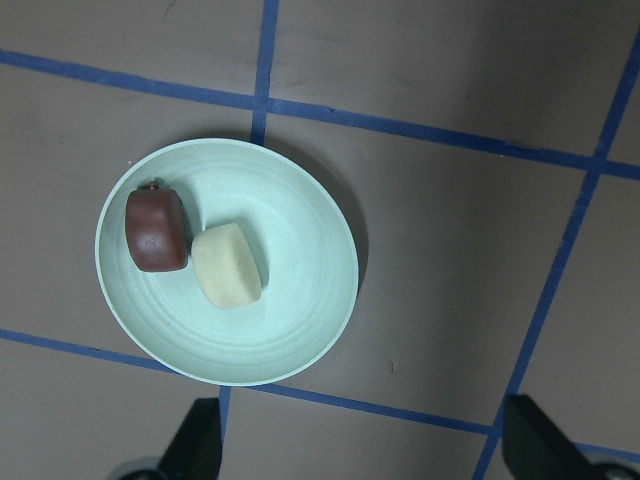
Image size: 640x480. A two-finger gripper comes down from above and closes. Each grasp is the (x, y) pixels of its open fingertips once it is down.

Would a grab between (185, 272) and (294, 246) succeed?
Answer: No

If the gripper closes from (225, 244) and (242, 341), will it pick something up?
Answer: No

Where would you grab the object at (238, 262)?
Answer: [[202, 300], [265, 219]]

